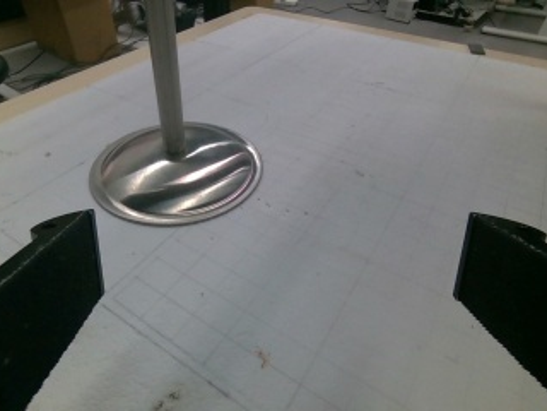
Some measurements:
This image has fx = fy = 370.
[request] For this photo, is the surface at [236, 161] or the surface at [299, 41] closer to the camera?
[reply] The surface at [236, 161]
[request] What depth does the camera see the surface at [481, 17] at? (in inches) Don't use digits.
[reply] One hundred sixteen inches
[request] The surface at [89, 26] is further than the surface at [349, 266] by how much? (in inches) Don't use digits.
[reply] Sixty-seven inches
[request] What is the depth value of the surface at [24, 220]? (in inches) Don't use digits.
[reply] Ten inches
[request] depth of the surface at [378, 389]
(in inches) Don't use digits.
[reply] Eight inches
